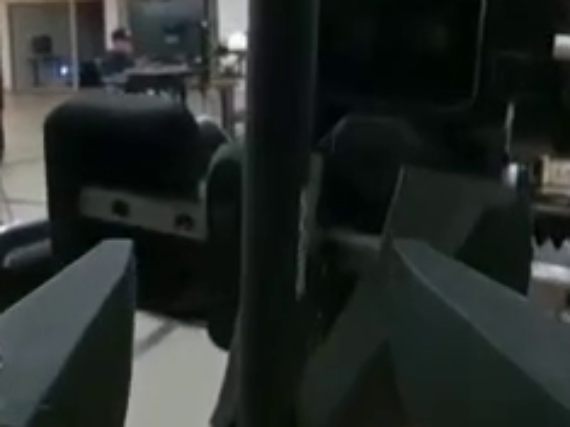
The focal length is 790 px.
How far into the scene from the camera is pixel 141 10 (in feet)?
18.849

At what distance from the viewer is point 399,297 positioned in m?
0.101

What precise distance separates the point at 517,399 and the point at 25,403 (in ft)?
0.143

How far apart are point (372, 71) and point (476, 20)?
0.030 metres

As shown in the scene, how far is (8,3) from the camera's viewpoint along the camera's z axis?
5314mm

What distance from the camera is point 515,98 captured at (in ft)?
0.723

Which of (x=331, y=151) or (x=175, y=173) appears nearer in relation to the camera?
(x=331, y=151)

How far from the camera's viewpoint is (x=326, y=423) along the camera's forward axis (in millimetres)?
150

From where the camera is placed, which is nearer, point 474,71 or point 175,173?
point 474,71

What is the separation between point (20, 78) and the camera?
17.918ft

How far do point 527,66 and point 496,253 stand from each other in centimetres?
6.2

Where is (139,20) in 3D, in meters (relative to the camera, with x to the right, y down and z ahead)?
(-1.102, -1.454, 5.755)

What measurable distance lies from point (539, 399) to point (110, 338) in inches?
1.66

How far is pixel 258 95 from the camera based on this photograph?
111 mm

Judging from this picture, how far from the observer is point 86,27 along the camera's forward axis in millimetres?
5600

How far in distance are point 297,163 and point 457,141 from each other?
0.107m

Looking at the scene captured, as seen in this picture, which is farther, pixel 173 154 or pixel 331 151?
pixel 173 154

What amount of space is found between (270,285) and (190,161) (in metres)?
0.122

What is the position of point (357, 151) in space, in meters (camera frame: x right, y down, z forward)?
(0.019, -0.017, 0.214)

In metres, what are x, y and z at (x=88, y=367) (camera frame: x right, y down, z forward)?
(-0.019, 0.015, 0.074)

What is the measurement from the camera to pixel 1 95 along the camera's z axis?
5433mm
